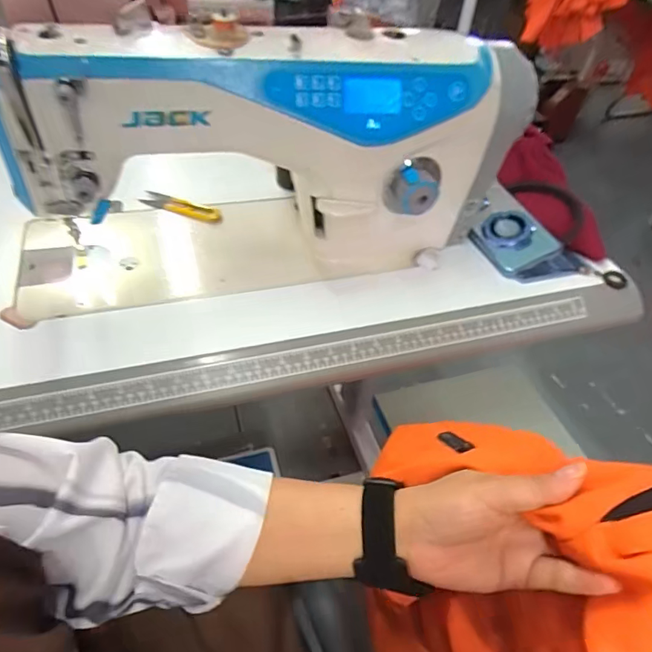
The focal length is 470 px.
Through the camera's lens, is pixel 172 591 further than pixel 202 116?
No

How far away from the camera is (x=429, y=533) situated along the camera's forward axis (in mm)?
282

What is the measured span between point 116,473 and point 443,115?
16.63 inches

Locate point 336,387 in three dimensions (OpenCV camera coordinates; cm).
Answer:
(2.9, 17.2, 127.0)

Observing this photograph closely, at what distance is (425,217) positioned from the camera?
563 millimetres

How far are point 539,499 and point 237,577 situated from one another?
20.1 cm

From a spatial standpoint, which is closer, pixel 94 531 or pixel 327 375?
pixel 94 531

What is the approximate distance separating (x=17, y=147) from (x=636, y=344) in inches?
68.07

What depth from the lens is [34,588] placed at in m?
0.265

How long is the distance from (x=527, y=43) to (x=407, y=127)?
246.4cm

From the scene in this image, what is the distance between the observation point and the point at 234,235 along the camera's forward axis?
61.0cm

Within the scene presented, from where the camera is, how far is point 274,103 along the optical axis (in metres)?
0.424

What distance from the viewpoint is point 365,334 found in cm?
49.8

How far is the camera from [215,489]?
1.012ft

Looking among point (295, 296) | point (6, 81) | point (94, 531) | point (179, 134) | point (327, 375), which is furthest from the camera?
point (295, 296)

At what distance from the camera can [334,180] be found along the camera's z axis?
0.479 m

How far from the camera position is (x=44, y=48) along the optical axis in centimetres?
37.8

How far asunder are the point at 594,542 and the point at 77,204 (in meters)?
0.505

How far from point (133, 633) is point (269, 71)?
0.523 m

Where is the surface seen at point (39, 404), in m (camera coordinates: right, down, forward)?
(-0.257, 0.071, 0.409)

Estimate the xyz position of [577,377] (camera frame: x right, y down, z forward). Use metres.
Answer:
(0.833, 0.174, 1.549)

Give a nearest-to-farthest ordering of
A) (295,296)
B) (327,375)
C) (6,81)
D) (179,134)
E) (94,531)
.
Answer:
1. (94,531)
2. (6,81)
3. (179,134)
4. (327,375)
5. (295,296)

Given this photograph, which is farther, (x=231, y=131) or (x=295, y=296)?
(x=295, y=296)
